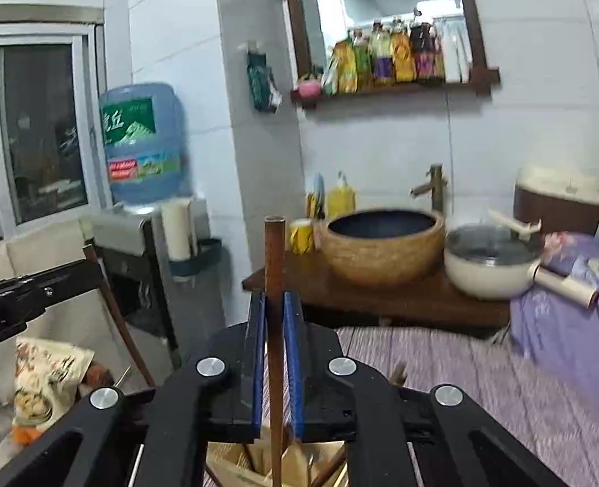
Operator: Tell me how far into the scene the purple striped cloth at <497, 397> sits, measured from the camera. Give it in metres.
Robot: 0.476 m
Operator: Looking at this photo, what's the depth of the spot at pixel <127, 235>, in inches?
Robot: 38.1 in
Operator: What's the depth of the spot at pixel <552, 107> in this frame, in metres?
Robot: 0.855 m
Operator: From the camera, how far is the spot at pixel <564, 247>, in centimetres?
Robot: 70.3 cm
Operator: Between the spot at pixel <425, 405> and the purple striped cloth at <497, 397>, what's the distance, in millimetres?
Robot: 557 mm
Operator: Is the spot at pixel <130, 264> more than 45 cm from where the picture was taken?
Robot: yes
